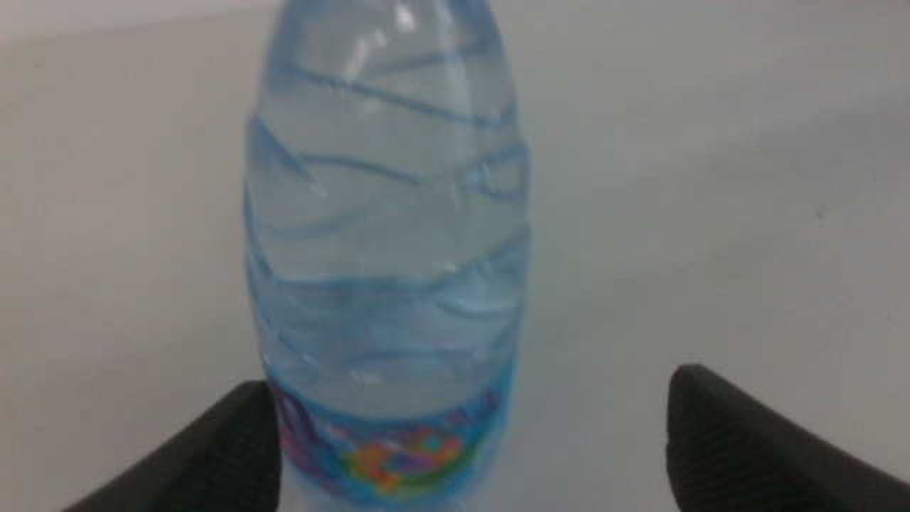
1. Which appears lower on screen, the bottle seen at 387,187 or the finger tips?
The finger tips.
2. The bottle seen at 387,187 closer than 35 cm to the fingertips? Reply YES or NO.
YES.
